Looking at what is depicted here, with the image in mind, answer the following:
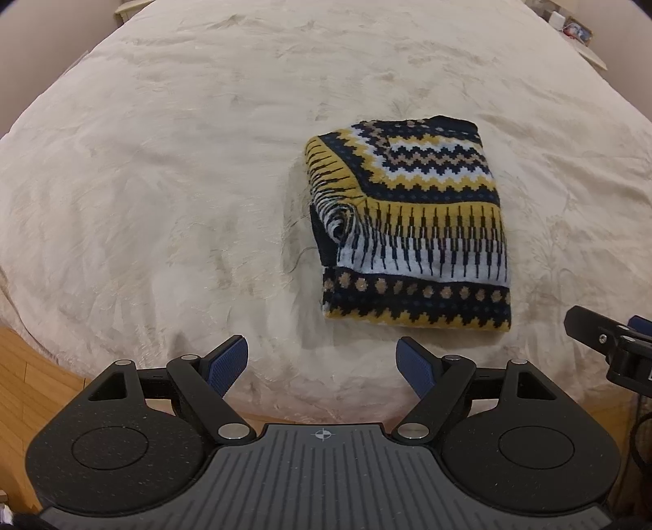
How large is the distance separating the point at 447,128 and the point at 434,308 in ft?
0.786

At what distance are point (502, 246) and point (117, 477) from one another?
33.0 centimetres

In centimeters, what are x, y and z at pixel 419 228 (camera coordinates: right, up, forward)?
(9.1, 4.5, 28.2)

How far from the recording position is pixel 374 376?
0.247 m

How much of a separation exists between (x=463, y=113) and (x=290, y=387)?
41.1cm

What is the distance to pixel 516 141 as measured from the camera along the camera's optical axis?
0.344 m

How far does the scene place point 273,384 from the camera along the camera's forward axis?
244 millimetres

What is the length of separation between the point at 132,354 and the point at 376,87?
1.464 feet

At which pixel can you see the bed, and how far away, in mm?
[163,163], 315 mm

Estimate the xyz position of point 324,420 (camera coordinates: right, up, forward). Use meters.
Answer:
(0.001, -0.123, 0.238)

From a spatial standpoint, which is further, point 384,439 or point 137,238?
point 137,238

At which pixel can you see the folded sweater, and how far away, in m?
(412, 228), 0.282 m

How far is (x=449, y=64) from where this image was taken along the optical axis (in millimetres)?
410

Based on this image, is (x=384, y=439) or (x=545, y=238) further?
(x=545, y=238)

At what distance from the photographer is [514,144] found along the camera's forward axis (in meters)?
0.342

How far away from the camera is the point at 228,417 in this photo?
6.7 centimetres

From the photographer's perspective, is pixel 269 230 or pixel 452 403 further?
pixel 269 230

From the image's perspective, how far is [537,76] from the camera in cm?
43.1

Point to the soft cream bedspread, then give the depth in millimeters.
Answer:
(163,204), 294 millimeters

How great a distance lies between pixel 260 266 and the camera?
27.3 cm
